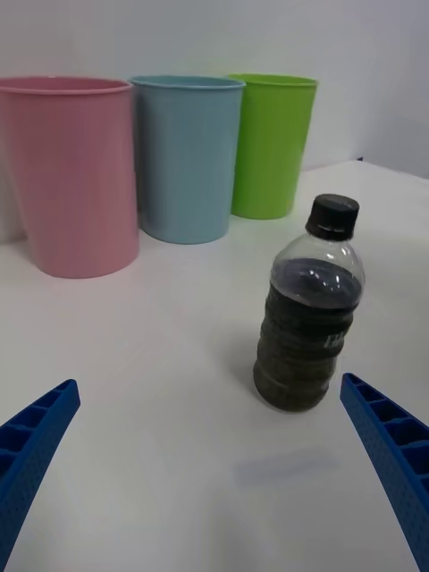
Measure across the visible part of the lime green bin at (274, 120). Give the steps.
True size ≈ 26.1 cm
Edges: (273, 75), (273, 218)
Apparent size = 218 - 75 = 143 px
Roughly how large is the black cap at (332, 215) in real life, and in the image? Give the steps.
True size ≈ 3.3 cm
Edges: (326, 240), (338, 194)
Apparent size = √((338 - 326)² + (240 - 194)²) = 48 px
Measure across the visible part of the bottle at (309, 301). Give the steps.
True size ≈ 6.1 cm
Edges: (269, 293), (353, 311)
Apparent size = √((353 - 269)² + (311 - 293)²) = 86 px
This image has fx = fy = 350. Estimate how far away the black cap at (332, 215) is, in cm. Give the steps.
Depth = focal length · true size / apparent size = 350 · 3.3 / 48 = 24.1 cm
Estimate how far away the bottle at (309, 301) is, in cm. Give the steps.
Depth = focal length · true size / apparent size = 350 · 6.1 / 86 = 24.8 cm
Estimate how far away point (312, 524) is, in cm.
23.6
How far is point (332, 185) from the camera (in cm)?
83.6
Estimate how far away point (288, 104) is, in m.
0.541
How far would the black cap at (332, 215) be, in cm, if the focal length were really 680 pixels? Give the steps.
Depth = focal length · true size / apparent size = 680 · 3.3 / 48 = 46.8 cm
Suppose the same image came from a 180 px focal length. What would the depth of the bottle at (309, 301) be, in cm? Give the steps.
Depth = focal length · true size / apparent size = 180 · 6.1 / 86 = 12.8 cm
